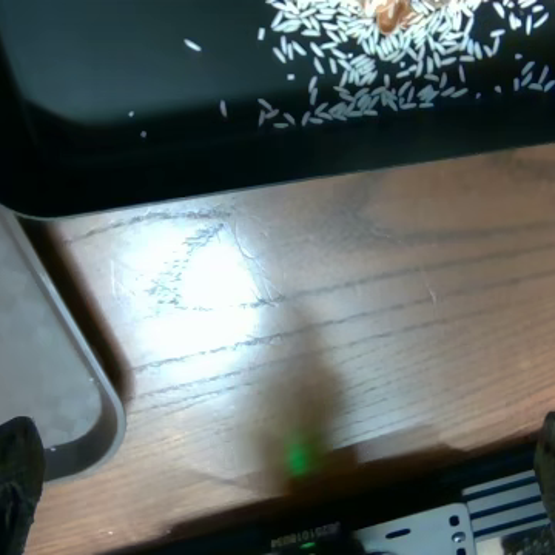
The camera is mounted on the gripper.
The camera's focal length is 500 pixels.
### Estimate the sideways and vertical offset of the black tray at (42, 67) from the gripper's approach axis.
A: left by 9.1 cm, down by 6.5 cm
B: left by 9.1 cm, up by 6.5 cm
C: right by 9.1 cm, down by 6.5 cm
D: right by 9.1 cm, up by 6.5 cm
B

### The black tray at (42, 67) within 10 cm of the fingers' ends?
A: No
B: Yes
A

